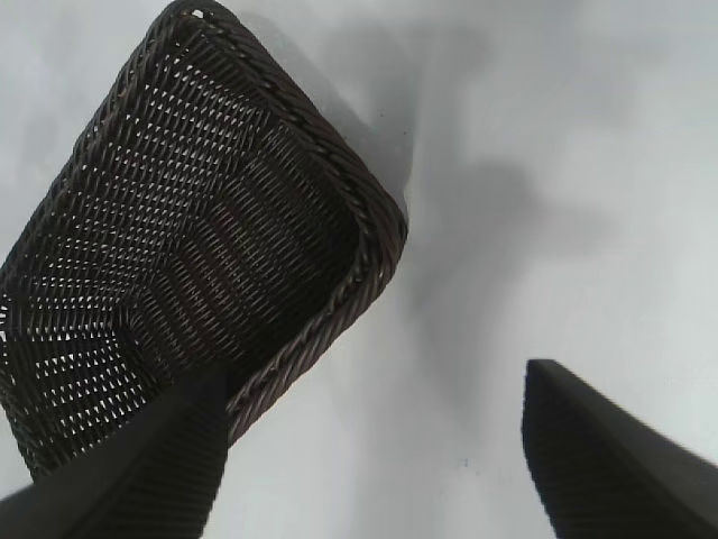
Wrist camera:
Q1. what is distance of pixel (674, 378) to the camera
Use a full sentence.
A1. Pixel (674, 378) appears at a camera distance of 0.271 meters.

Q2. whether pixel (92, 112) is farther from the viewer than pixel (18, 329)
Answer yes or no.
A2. Yes.

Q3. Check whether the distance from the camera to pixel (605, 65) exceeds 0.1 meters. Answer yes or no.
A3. Yes.

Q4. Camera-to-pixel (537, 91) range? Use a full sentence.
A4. From the lens, pixel (537, 91) is about 0.312 meters away.

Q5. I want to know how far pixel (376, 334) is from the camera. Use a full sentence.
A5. The distance from the camera to pixel (376, 334) is 0.346 meters.

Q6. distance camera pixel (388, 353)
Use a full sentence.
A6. The z-distance from the camera to pixel (388, 353) is 0.340 meters.

